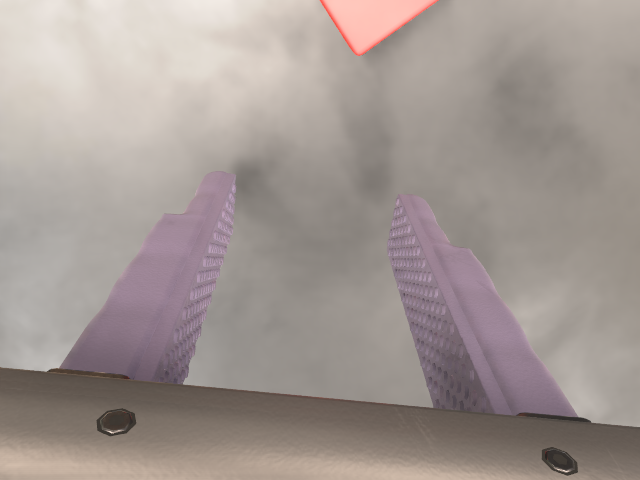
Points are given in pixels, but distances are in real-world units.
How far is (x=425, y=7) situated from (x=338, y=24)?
2.8 cm

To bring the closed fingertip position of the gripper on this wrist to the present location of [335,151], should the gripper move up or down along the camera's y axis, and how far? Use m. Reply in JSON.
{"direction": "up", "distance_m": 0.026}

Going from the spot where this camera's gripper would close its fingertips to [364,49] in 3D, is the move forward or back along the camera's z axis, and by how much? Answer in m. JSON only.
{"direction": "back", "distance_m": 0.028}

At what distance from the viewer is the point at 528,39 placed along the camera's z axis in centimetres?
20.8

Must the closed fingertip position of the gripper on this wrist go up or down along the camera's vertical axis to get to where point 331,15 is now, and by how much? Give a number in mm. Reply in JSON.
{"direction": "up", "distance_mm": 62}

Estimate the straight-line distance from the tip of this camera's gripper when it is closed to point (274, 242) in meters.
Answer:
0.038

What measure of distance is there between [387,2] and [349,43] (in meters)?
0.017

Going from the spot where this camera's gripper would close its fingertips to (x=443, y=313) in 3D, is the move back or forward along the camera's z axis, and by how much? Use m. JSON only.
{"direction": "back", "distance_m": 0.075}

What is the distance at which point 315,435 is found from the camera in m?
0.072

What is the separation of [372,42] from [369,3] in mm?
12

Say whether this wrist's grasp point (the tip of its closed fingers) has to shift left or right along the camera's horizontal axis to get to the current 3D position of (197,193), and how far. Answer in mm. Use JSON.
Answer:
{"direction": "left", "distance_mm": 38}

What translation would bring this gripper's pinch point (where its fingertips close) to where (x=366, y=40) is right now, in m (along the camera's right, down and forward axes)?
(0.018, -0.055, -0.030)

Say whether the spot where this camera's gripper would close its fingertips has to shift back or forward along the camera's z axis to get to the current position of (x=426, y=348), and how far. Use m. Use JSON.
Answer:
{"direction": "back", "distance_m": 0.065}

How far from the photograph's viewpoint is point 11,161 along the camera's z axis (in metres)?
0.223

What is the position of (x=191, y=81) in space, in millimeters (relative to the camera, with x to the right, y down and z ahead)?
(-50, -61, 211)

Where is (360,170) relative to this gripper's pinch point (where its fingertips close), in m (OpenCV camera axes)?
(0.019, -0.019, 0.019)

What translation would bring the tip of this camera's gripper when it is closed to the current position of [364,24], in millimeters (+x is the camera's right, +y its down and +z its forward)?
(17, -59, -32)

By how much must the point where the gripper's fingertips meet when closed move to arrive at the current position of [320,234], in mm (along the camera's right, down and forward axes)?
(3, 8, 31)

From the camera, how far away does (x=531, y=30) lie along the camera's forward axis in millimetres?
206

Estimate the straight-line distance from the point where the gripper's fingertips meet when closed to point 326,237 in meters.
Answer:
0.033
